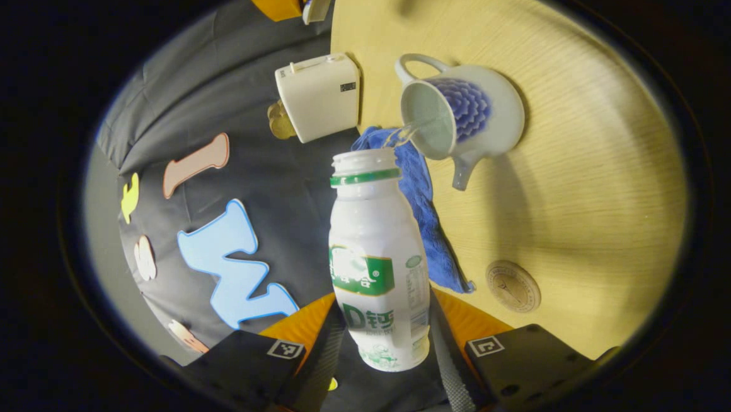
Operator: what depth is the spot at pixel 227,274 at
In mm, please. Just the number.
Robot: 471
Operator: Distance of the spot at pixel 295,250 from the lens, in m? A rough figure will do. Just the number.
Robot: 0.50
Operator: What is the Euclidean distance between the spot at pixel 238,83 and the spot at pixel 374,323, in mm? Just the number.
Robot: 951
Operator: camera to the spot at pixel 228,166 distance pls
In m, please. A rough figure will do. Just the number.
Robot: 0.51
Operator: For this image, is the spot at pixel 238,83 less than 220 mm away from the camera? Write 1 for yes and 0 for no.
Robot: 0
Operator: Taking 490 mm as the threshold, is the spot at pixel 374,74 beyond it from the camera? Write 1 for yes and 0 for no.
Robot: 0
